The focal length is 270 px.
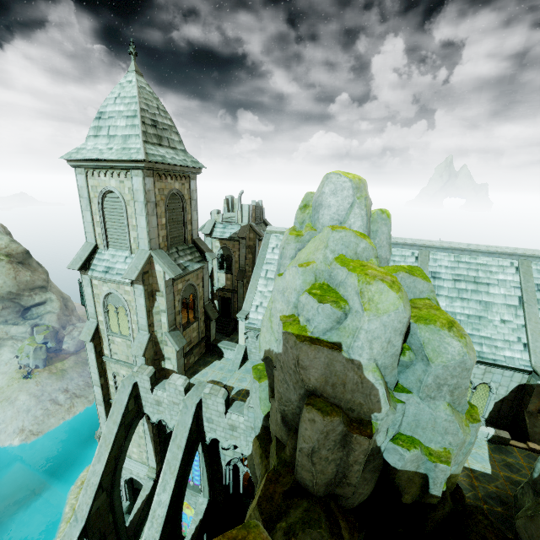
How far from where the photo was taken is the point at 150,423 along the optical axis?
1791 centimetres

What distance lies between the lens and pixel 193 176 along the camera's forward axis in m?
18.4

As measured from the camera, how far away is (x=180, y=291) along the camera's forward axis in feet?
57.6

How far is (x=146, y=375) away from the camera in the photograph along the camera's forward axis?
15.5 metres

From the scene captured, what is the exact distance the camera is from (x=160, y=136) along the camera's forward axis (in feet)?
52.4

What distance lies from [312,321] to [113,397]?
60.0 feet

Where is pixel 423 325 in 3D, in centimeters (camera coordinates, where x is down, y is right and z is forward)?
(175, 489, 857)

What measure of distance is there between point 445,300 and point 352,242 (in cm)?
1284

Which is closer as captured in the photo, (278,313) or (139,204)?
(278,313)

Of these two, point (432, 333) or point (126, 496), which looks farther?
point (126, 496)

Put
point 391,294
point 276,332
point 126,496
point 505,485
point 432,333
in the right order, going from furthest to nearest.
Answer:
point 126,496, point 505,485, point 276,332, point 432,333, point 391,294

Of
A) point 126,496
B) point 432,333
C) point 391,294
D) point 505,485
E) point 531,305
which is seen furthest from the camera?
point 126,496

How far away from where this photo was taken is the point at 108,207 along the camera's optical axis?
15.8m

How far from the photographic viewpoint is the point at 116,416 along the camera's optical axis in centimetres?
1519

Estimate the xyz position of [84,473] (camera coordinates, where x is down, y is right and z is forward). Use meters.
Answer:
(29.76, -27.05, 39.44)

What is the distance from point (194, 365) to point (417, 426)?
15.3 metres

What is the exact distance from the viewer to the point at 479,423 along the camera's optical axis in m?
9.70

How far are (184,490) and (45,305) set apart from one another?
63756 millimetres

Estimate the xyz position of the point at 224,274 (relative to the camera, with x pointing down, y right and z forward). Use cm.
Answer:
(53, -525, 3080)

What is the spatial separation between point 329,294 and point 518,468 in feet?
48.3

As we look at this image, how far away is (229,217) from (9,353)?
55568mm

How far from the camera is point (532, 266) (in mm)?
17719

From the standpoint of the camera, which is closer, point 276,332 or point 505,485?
point 276,332
